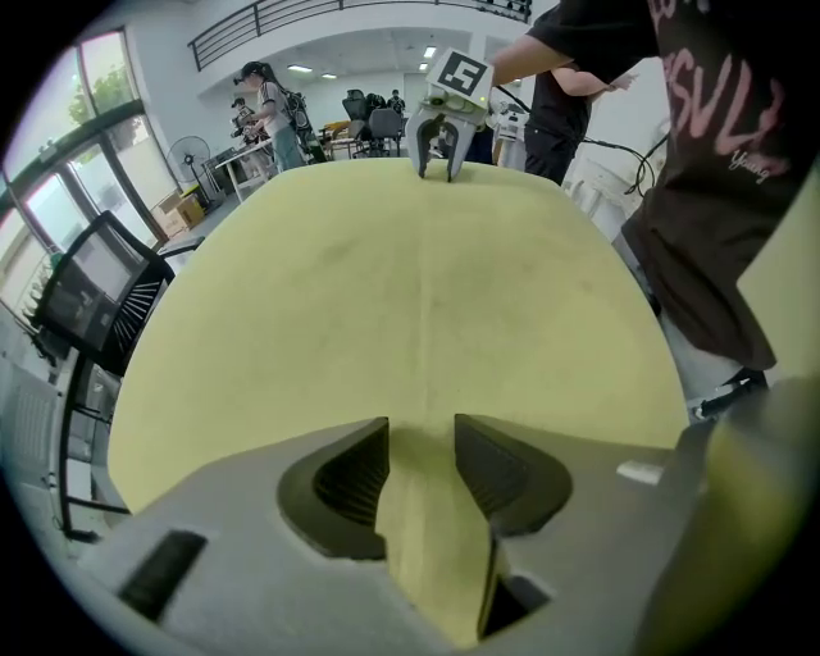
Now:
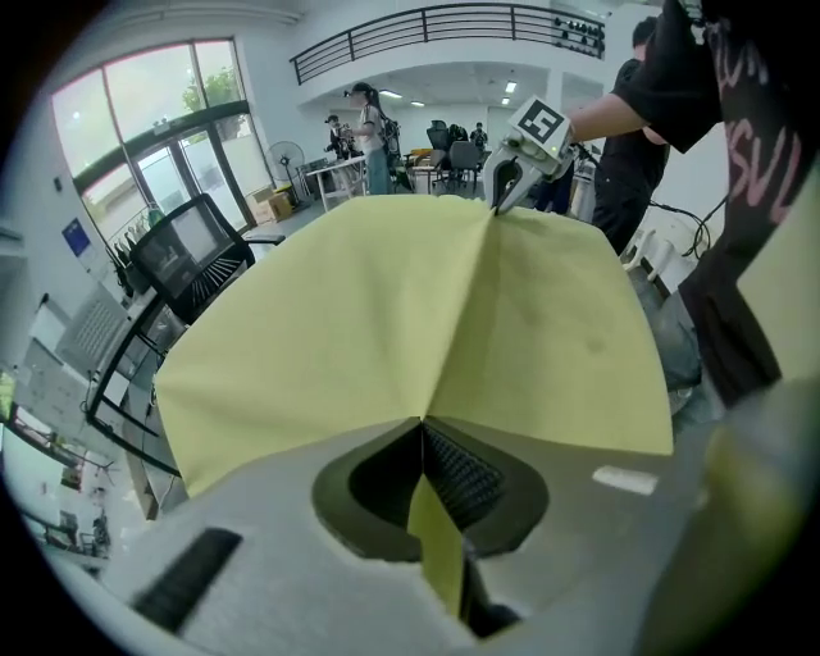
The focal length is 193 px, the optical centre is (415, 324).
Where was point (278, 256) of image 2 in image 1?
[206, 256]
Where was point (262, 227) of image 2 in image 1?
[174, 239]
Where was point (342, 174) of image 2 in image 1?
[254, 160]
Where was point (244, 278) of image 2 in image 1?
[168, 296]
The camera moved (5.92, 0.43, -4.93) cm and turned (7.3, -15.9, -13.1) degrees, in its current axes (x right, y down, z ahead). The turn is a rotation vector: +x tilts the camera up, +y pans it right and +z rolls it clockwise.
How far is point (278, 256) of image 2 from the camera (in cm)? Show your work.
Same point in image 1: (206, 256)
Lens distortion: too large to triangulate
Depth by eye ≈ 33.1 cm
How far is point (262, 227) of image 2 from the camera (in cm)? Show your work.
Same point in image 1: (174, 239)
Lens distortion: too large to triangulate
Depth by eye ≈ 301.3 cm
